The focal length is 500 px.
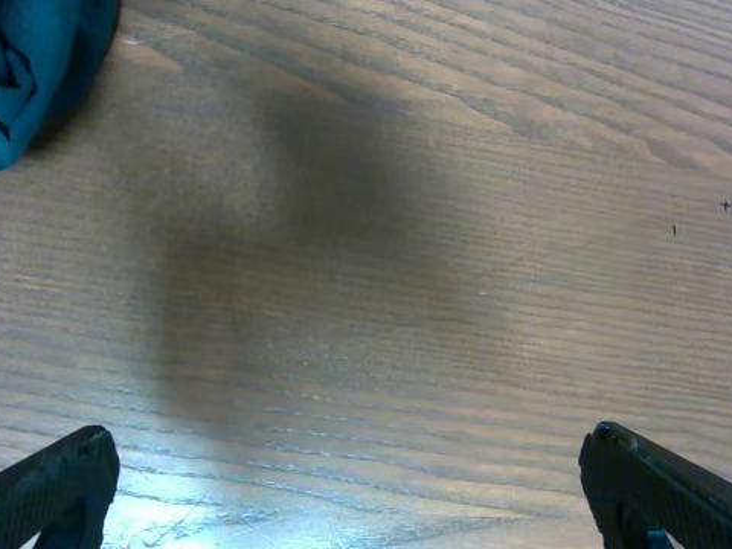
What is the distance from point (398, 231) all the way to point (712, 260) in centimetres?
17.4

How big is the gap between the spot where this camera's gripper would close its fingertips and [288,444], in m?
0.12

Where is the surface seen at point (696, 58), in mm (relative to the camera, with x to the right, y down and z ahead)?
(190, -124, 289)

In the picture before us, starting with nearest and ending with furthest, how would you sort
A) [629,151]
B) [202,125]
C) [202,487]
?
[202,487] → [202,125] → [629,151]

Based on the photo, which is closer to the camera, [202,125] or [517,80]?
[202,125]

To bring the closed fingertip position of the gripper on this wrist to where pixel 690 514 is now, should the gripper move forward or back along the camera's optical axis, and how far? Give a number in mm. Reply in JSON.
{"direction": "back", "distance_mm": 26}

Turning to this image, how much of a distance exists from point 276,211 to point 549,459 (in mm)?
166

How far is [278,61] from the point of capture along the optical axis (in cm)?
22.9

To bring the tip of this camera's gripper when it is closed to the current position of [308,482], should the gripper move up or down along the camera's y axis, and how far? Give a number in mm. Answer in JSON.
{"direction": "down", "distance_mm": 51}

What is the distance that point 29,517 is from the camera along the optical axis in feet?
0.23

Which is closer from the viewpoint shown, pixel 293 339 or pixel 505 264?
pixel 293 339

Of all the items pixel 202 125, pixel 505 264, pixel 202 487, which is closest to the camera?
pixel 202 487

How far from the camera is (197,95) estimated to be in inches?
8.55

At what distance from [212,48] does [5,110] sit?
3.92 inches

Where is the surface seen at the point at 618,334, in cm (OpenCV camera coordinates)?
(12.4, 3.0, 24.5)

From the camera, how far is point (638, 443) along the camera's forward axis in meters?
0.08

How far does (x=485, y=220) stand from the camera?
0.24 metres

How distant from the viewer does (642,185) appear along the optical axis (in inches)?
10.40

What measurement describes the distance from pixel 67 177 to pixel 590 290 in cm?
24.2

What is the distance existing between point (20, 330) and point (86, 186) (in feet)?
0.20

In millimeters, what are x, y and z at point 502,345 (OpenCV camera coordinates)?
(63, 33, 230)

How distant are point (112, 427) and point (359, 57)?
0.20 m

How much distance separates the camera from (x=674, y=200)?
0.27m

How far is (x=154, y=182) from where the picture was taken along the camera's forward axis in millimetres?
207

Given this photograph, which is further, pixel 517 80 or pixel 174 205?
pixel 517 80

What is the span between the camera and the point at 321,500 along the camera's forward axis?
0.20 m

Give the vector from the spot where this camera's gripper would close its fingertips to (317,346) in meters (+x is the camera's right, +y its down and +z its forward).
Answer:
(-0.017, -0.003, 0.116)
